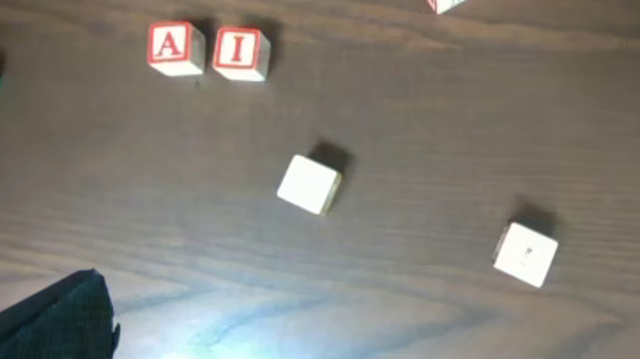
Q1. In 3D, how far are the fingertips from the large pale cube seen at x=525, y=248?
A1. My estimate: 28.2 cm.

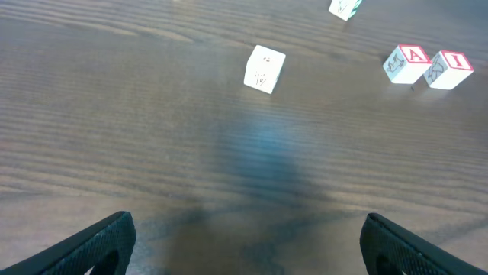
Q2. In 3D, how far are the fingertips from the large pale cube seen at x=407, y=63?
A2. My estimate: 26.8 cm.

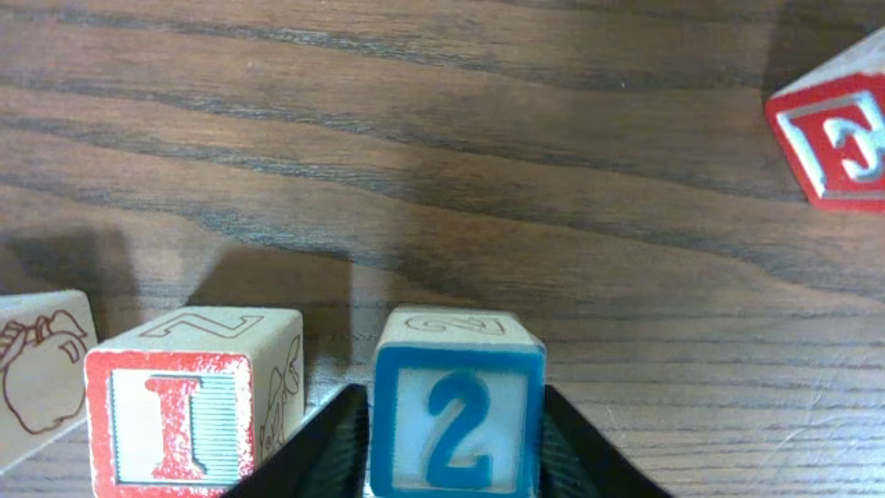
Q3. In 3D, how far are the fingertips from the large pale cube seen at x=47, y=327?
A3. My estimate: 8.8 cm.

